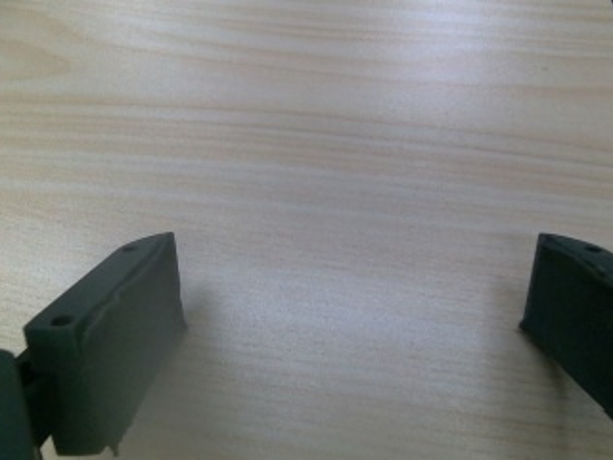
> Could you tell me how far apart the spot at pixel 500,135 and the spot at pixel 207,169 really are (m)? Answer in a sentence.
Measured point to point, the spot at pixel 500,135 and the spot at pixel 207,169 are 0.091 metres apart.
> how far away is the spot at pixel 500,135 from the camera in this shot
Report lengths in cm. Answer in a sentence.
In camera coordinates, the spot at pixel 500,135 has a depth of 12.8 centimetres.
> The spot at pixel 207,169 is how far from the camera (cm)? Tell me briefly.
The depth of the spot at pixel 207,169 is 12.4 centimetres.
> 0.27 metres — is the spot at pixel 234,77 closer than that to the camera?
Yes
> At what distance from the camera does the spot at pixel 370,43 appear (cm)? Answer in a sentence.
The spot at pixel 370,43 has a depth from the camera of 14.8 centimetres.
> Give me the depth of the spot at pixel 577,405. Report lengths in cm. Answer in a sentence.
The camera is separated from the spot at pixel 577,405 by 8.4 centimetres.
